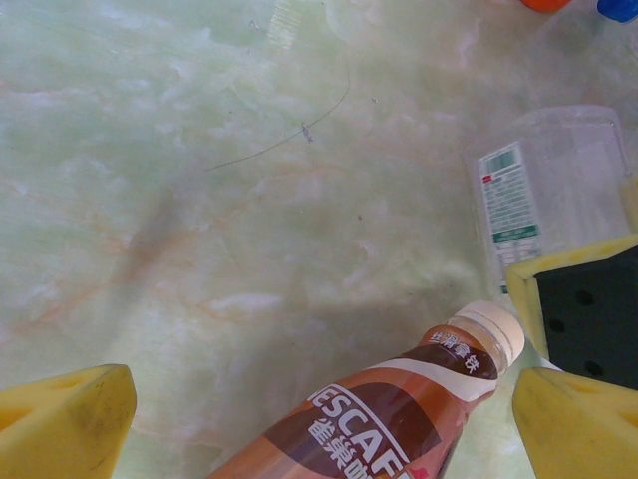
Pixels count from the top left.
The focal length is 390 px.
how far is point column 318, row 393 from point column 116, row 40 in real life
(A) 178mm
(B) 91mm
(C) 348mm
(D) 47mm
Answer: (A) 178mm
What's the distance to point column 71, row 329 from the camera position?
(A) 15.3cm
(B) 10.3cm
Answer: (A) 15.3cm
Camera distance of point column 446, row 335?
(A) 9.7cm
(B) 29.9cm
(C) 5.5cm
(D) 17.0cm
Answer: (D) 17.0cm
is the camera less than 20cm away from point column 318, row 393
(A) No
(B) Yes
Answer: (B) Yes
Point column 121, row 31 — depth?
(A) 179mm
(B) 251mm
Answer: (A) 179mm
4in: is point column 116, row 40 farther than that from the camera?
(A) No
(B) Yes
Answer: (B) Yes
